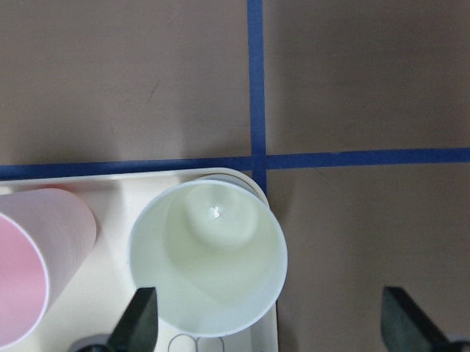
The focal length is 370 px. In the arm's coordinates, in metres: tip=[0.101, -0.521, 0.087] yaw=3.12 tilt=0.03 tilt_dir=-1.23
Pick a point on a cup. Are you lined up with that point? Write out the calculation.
Cup: pixel (41, 229)
Going straight down, the gripper lands at: (270, 272)
Gap right in the image ≈ -0.116 m
Gap up in the image ≈ 0.024 m
Image right, in the arm's axes = (cos(yaw), sin(yaw)) = (cos(3.12), sin(3.12)) = (-1.000, 0.022)
Image up, in the arm's axes = (-sin(yaw), cos(yaw)) = (-0.022, -1.000)
Move = gap right × image right + gap up × image up = -0.116 × (-1.000, 0.022) + 0.024 × (-0.022, -1.000) = (0.115, -0.027) m
Target = tip + move = (0.101, -0.521) + (0.115, -0.027) = (0.216, -0.548) m
Distance to move = √(0.115² + (-0.027)²) = 0.118 m
Lined up (within 0.02 m)? 0.118 ≥ 0.02, so no
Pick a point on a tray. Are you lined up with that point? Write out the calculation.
Tray: pixel (93, 302)
Going straight down, the gripper lands at: (270, 272)
Gap right in the image ≈ -0.124 m
Gap up in the image ≈ -0.051 m
Image right, in the arm's axes = (cos(yaw), sin(yaw)) = (cos(3.12), sin(3.12)) = (-1.000, 0.022)
Image up, in the arm's axes = (-sin(yaw), cos(yaw)) = (-0.022, -1.000)
Move = gap right × image right + gap up × image up = -0.124 × (-1.000, 0.022) + (-0.051) × (-0.022, -1.000) = (0.125, 0.048) m
Target = tip + move = (0.101, -0.521) + (0.125, 0.048) = (0.226, -0.473) m
Distance to move = √(0.125² + 0.048²) = 0.134 m
Lined up (within 0.02 m)? 0.134 ≥ 0.02, so no
